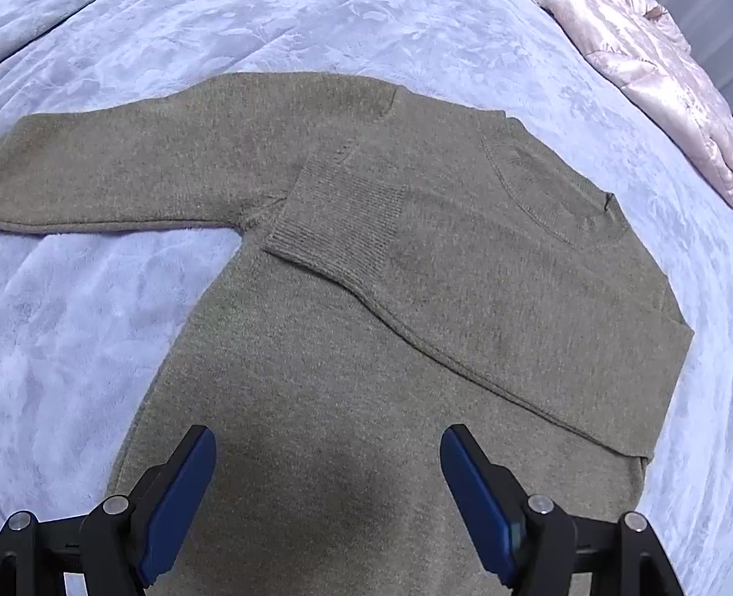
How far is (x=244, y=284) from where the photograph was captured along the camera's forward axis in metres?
0.227

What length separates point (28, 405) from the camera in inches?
6.70

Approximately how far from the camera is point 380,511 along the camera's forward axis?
20.4 centimetres

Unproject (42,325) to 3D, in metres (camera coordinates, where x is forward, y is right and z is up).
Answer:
(0.189, -0.234, -0.013)

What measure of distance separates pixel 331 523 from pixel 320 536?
0.036ft

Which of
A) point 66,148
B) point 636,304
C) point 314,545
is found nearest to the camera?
point 314,545

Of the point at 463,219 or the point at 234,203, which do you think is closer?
the point at 234,203

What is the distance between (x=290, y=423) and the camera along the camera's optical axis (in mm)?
210

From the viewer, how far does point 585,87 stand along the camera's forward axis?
1.226 ft

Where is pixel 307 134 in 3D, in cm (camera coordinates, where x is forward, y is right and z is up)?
(25.9, -4.2, 12.6)

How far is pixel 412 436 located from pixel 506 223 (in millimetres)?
182

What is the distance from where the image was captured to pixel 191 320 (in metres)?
0.215

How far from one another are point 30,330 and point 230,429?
0.178 m

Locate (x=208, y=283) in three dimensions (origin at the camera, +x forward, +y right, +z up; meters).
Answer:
(0.223, -0.103, 0.011)

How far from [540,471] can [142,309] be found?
0.310 m

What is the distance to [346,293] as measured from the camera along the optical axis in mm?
241

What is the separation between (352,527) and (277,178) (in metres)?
0.240

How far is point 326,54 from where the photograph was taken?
285 mm

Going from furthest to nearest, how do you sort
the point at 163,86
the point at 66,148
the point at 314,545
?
1. the point at 163,86
2. the point at 66,148
3. the point at 314,545

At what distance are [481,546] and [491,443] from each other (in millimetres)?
178

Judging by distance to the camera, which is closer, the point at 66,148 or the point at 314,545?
the point at 314,545

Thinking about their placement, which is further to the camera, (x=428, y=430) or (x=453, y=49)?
(x=453, y=49)

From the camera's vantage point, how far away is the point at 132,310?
20.7cm
